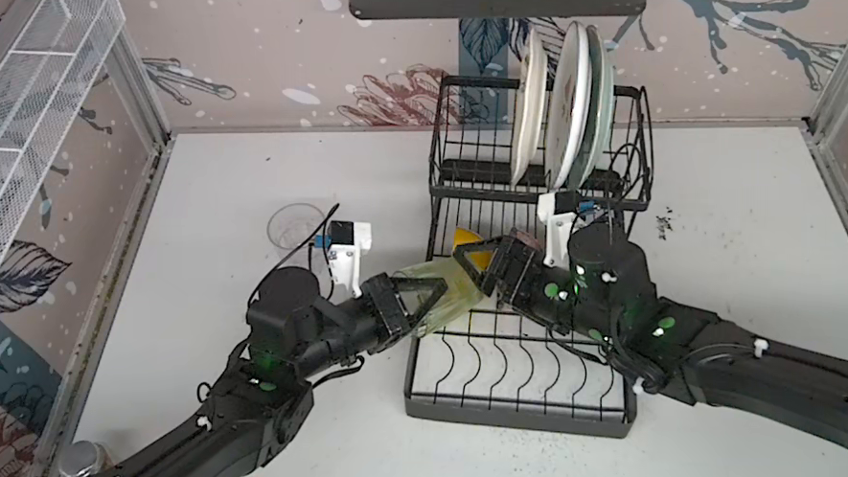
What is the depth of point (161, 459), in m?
0.511
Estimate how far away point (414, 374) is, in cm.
91.3
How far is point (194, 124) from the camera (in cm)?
126.7
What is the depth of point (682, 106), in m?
1.261
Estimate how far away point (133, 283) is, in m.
1.043
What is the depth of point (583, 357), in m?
0.721
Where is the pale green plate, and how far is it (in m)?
(602, 78), 0.755 m
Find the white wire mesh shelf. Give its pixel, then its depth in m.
(11, 125), 0.811 m
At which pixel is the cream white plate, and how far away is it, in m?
(530, 108), 0.764 m
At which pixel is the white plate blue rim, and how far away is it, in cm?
(568, 135), 75.7 cm
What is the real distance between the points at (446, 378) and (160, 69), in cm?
71.7
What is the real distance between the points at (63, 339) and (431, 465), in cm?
56.6
